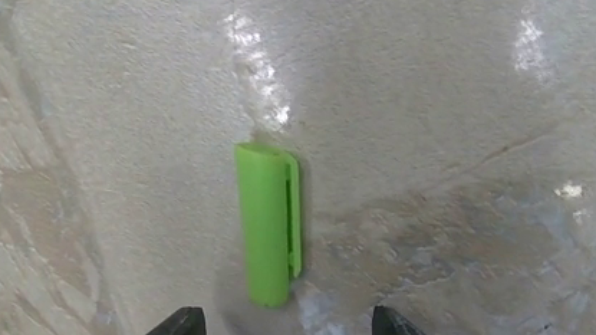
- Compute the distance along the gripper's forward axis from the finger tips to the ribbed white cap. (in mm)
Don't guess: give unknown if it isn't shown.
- unknown
